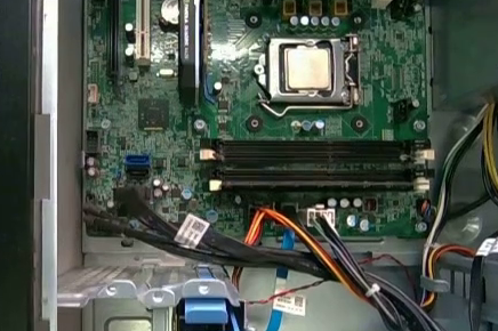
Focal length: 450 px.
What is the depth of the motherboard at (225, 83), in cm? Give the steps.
True size ≈ 24.3 cm
Opposite edges: (86, 83), (427, 83)
Size in the image = 427 − 86 = 341 px
Distance from the camera = focal length × true size / size in the image = 450 × 24.3 / 341 = 32.1 cm
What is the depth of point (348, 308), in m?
0.335
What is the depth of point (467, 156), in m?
0.326
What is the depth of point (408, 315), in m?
0.256
